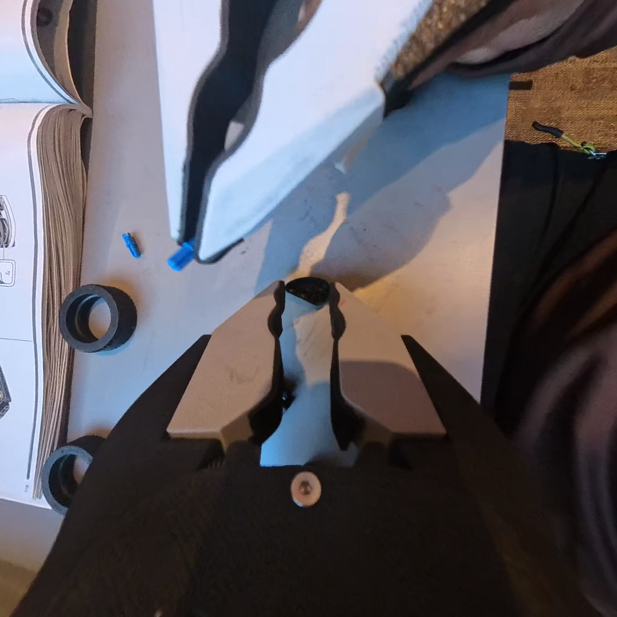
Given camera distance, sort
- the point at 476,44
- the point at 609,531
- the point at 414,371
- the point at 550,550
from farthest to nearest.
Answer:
the point at 609,531 > the point at 476,44 > the point at 414,371 > the point at 550,550

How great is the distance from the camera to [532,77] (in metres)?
0.782

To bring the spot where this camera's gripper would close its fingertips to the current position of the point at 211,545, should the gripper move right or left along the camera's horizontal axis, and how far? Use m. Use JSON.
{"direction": "left", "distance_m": 0.016}

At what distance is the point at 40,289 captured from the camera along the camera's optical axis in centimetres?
15.7

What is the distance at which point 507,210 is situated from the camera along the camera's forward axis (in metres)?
0.220

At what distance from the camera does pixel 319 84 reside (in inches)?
2.23

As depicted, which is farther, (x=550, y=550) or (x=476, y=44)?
(x=476, y=44)

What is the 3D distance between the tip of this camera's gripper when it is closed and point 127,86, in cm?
18.9

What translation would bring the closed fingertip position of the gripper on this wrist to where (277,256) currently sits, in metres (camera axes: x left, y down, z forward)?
(0.019, -0.017, 0.009)

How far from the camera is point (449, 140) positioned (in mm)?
150

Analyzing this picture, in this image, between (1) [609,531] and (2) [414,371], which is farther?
(1) [609,531]

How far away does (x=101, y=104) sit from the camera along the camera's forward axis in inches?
7.14

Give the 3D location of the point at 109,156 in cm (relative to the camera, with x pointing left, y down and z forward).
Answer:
(13.8, -10.5, 17.9)

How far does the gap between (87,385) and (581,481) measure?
0.311m

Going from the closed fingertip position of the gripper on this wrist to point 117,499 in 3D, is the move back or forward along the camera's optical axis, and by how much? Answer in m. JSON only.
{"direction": "back", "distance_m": 0.101}

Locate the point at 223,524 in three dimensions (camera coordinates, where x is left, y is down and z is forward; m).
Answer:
(0.015, 0.038, 0.045)

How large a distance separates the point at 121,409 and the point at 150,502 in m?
0.156

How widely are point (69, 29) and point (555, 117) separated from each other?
44.83 inches

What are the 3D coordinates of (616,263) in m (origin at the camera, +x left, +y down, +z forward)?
(-0.206, -0.030, 0.173)

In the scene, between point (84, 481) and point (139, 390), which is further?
point (139, 390)

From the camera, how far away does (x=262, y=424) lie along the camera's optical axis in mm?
71

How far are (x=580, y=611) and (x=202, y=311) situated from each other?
173 mm

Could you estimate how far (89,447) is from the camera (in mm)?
158

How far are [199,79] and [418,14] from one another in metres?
0.049

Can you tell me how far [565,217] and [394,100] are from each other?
24.9 centimetres

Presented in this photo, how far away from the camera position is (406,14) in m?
0.050

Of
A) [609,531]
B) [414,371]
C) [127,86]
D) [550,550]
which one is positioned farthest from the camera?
[127,86]
